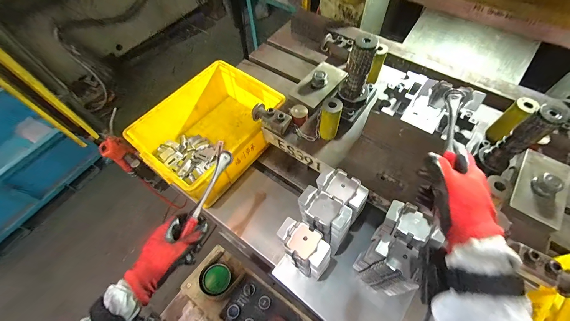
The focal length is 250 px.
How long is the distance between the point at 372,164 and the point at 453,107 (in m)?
0.187

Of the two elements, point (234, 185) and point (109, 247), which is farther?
point (109, 247)

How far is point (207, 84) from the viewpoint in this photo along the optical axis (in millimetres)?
736

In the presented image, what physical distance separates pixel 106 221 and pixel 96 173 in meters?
0.377

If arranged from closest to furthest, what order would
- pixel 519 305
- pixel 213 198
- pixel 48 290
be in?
pixel 519 305 < pixel 213 198 < pixel 48 290

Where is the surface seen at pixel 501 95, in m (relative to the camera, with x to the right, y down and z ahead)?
(0.632, -0.190, 0.736)

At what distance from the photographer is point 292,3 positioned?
4.539 feet

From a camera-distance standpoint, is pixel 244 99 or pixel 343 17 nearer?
pixel 244 99

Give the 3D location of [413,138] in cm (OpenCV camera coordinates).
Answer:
(25.2, -4.3, 49.4)

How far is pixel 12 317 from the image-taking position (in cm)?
135.2

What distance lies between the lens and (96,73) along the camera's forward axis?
80.78 inches

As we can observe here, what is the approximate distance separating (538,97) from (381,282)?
2.370 ft

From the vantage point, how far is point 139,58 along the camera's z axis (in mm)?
2418

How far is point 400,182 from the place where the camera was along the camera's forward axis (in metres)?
0.521

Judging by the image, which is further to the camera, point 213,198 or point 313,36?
point 313,36

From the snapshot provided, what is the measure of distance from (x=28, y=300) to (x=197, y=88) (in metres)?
1.697

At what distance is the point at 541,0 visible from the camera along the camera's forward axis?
0.230 m

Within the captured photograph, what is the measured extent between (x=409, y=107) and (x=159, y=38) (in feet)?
8.669

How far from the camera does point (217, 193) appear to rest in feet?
2.117

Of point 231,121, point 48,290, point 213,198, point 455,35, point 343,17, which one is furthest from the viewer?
point 48,290

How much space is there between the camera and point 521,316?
9.50 inches

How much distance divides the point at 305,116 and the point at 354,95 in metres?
0.122

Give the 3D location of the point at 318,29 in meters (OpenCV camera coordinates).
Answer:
(0.129, -0.503, 0.970)
